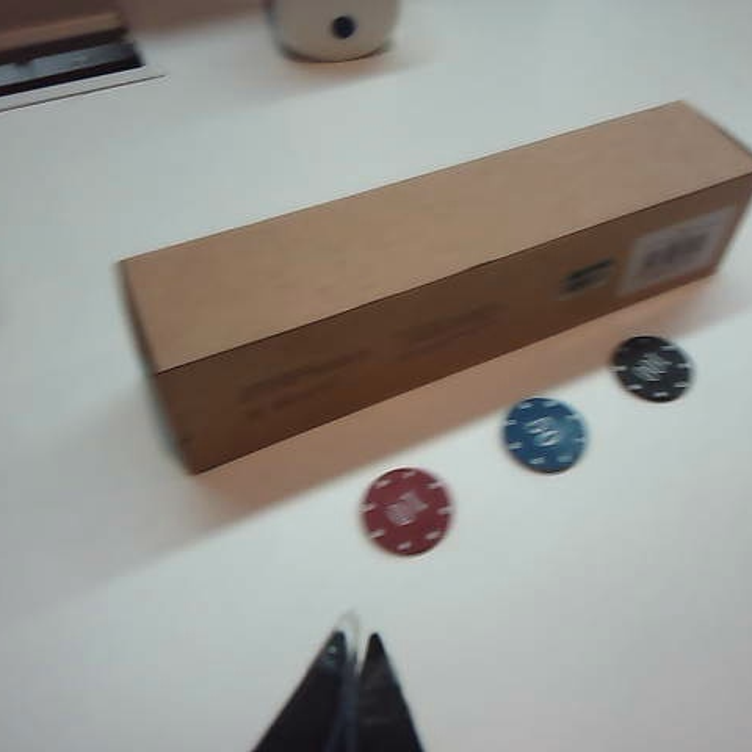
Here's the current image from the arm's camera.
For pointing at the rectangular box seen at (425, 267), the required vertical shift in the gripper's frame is down.
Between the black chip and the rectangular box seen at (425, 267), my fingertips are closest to the rectangular box.
